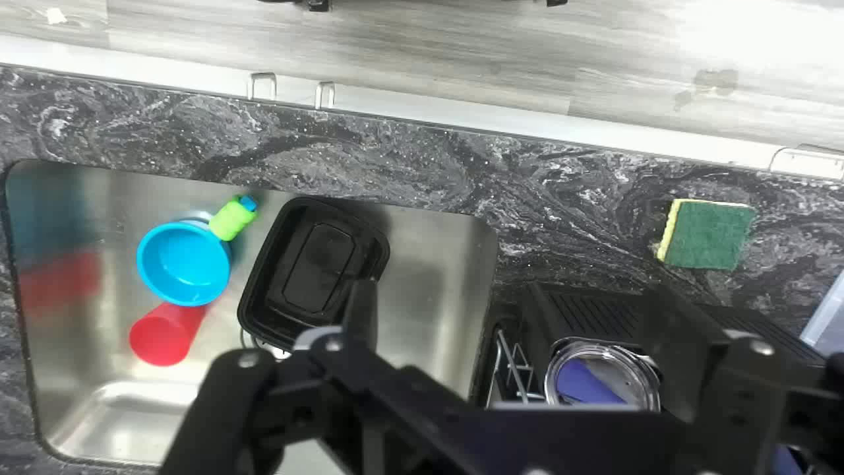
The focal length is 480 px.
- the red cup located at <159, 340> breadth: 0.070 meters.
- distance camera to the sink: 0.701 meters.
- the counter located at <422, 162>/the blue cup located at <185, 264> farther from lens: The blue cup.
